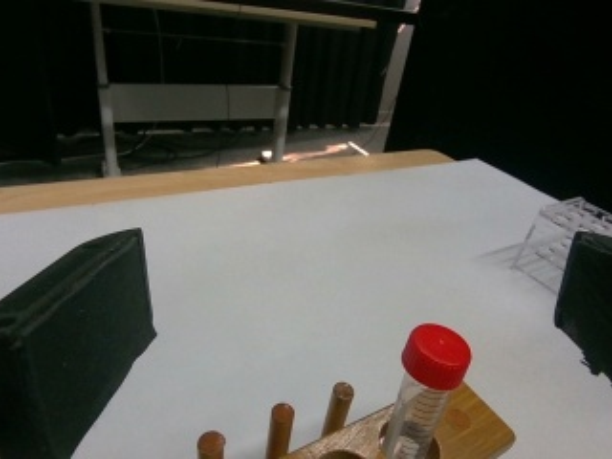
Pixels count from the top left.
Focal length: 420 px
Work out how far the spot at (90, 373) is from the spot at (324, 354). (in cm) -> 24.2 centimetres
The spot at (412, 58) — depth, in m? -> 1.566 metres
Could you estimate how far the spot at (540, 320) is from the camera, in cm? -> 36.4 centimetres
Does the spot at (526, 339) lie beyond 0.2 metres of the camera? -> yes
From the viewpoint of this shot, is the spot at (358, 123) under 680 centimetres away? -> yes
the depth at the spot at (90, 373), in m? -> 0.070 metres
